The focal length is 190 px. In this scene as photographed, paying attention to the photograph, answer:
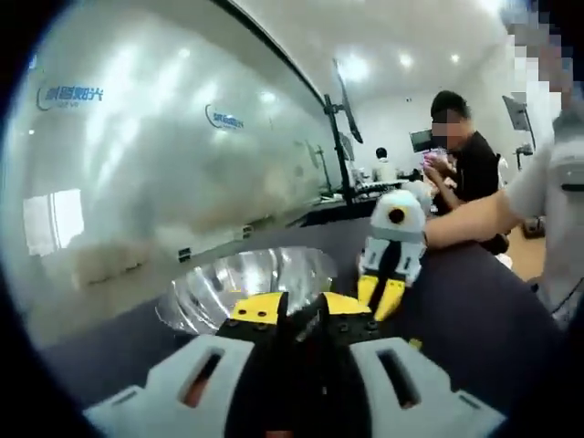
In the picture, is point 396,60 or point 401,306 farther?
point 396,60

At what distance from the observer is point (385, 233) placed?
253mm

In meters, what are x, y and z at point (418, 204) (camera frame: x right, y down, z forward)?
(0.157, -0.010, 0.216)

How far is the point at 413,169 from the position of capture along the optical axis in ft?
9.84

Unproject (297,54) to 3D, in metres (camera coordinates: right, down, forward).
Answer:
(0.000, -1.696, 1.552)

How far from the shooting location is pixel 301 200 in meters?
1.48

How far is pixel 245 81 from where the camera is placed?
89.8 cm

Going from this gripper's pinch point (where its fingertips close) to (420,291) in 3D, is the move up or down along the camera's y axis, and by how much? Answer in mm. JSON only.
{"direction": "down", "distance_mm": 62}

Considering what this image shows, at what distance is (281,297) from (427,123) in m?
3.93

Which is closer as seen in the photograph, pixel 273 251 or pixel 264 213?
pixel 273 251

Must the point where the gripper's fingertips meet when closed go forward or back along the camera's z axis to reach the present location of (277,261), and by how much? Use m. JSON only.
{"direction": "forward", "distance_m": 0.150}

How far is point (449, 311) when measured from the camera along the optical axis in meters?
0.16

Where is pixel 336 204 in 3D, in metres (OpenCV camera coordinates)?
(0.274, -0.056, 1.364)

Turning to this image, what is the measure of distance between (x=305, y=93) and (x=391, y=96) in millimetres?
2085

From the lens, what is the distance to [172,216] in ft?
1.69

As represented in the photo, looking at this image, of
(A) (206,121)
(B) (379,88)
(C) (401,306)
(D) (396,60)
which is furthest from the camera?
(B) (379,88)

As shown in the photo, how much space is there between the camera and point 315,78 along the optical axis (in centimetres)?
215.4

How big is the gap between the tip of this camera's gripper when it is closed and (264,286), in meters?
0.14

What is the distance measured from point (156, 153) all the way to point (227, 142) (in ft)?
1.19

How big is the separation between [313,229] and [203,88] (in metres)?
0.77

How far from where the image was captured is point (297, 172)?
4.833 ft

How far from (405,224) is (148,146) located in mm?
648

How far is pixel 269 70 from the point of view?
1169 mm

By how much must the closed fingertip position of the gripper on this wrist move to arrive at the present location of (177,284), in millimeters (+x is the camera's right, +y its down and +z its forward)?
(-152, 41, 76)

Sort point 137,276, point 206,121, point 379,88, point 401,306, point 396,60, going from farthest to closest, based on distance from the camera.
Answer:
point 379,88 → point 396,60 → point 206,121 → point 137,276 → point 401,306

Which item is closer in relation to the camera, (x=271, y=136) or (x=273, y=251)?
(x=273, y=251)

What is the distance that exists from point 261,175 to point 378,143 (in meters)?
2.95
